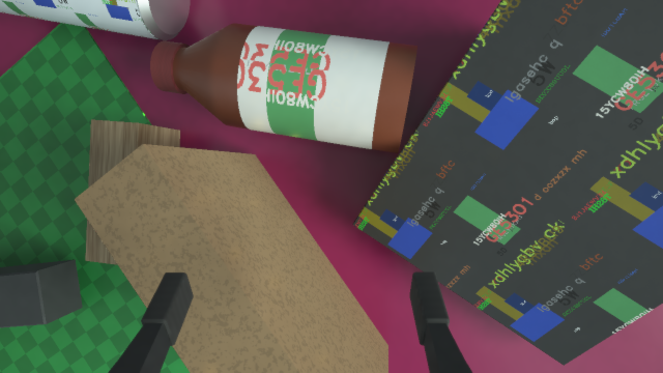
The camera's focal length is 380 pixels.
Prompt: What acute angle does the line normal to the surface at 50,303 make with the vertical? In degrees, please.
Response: 90 degrees

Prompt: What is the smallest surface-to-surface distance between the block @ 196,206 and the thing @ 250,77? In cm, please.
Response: 1.5 cm

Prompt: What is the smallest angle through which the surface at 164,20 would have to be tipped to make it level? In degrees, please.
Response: 90 degrees

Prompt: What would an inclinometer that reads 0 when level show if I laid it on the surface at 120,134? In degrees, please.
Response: 0 degrees

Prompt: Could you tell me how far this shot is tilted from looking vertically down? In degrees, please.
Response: 9 degrees

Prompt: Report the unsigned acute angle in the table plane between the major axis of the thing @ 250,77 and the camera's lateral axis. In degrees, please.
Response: 10 degrees

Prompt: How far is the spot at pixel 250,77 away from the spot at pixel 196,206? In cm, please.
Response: 8.3 cm

